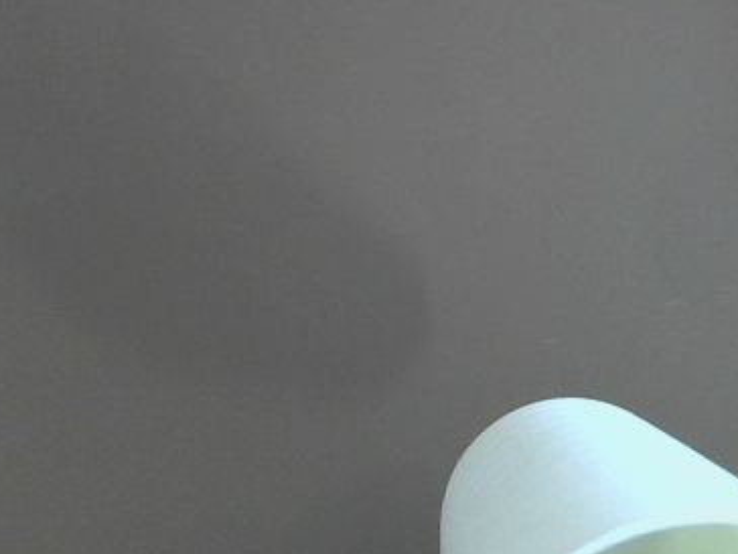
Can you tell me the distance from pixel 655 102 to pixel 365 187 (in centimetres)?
9.2

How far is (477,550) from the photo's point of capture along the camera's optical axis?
0.186 meters

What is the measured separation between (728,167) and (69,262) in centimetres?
20.4

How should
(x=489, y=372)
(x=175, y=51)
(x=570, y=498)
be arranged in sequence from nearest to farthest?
(x=570, y=498)
(x=175, y=51)
(x=489, y=372)

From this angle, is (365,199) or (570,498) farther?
(365,199)

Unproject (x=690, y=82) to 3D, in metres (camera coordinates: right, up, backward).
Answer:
(0.097, 0.059, -0.279)

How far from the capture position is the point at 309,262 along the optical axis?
0.955 ft

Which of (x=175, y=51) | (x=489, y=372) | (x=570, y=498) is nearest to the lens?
(x=570, y=498)

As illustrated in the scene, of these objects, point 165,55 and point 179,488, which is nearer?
point 165,55

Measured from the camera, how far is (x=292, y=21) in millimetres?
276

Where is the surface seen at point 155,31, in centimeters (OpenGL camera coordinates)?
(-6.3, 7.3, -27.6)

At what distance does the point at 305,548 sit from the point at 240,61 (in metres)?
0.156

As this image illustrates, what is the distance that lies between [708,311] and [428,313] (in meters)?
0.088

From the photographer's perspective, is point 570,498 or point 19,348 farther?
point 19,348

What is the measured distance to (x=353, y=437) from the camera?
0.303 metres

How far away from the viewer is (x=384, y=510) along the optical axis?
309 millimetres

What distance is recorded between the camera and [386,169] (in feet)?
0.935

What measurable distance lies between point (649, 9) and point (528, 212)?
2.77 inches

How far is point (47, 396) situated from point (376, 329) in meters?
0.105

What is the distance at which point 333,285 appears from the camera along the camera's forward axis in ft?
0.960

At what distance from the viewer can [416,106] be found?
28.1 centimetres

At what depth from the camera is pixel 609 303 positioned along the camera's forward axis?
11.58 inches

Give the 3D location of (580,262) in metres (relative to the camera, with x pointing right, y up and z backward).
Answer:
(0.066, 0.004, -0.291)
